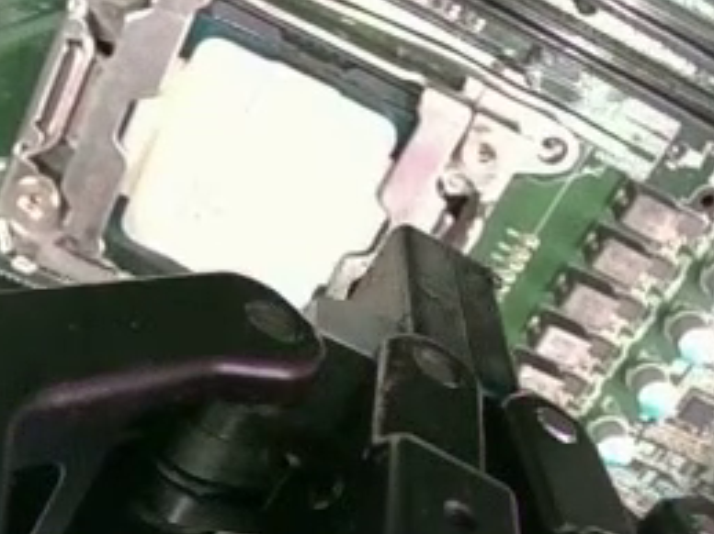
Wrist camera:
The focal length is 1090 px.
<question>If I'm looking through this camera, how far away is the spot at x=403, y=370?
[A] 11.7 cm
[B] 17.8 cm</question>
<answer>A</answer>
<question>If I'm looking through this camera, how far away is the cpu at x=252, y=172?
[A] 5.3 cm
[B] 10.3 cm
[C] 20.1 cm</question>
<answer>C</answer>
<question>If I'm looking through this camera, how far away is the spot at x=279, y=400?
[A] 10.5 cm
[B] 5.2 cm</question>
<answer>A</answer>
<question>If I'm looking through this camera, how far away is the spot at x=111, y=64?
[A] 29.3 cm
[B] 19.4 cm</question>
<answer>B</answer>
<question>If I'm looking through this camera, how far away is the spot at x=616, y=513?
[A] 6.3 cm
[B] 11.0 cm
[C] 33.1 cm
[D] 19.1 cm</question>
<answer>B</answer>
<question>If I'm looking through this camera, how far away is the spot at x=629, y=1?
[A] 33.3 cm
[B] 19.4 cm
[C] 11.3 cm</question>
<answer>B</answer>
